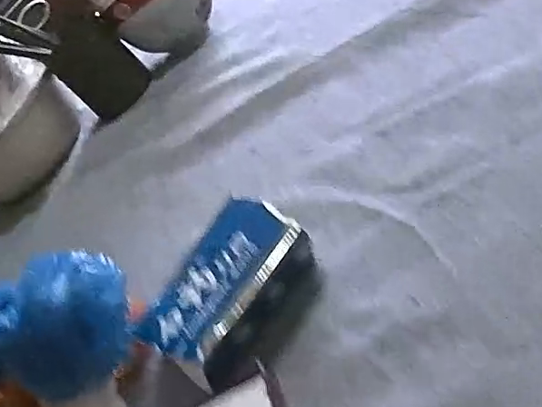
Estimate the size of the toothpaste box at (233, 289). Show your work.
Actual size ≈ 8.1 cm
Endpoints: (178, 363), (287, 218)
Size in pixels = √((287 - 178)² + (363 - 218)²) = 181 px
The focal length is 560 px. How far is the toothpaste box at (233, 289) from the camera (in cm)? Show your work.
Distance = focal length · actual size / size in pixels = 560 · 8.1 / 181 = 25.1 cm
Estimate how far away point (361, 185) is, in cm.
29.0
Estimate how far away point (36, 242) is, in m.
0.492
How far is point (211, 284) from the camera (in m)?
0.255
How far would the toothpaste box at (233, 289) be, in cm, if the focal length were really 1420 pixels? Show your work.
Distance = focal length · actual size / size in pixels = 1420 · 8.1 / 181 = 63.5 cm
